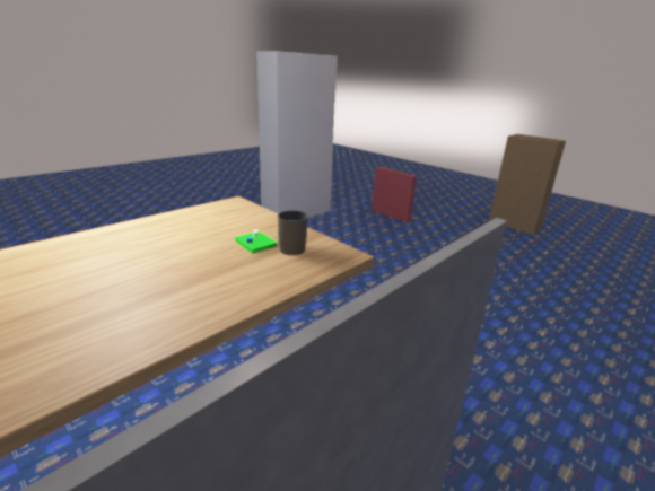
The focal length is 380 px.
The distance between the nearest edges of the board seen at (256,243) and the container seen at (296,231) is 0.9 cm.
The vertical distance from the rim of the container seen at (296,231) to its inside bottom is 8.9 cm.
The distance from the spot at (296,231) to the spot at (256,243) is 12.1 cm.
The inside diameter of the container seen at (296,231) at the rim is 7.0 cm.
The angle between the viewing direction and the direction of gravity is 64°.
